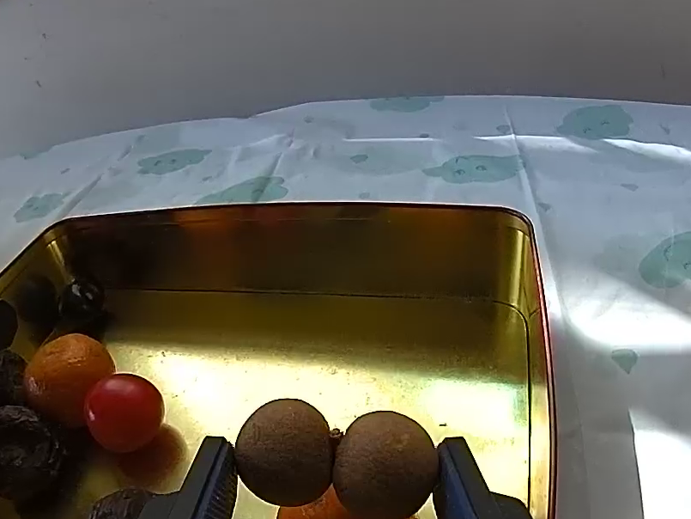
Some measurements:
grip width for the small brown round fruit @ (385, 474) (inches) ... 0.9
distance camera to the small brown round fruit @ (385, 474) (inches) ... 4.1
viewer distance to the red tomato @ (123, 408) (inches) ... 7.0
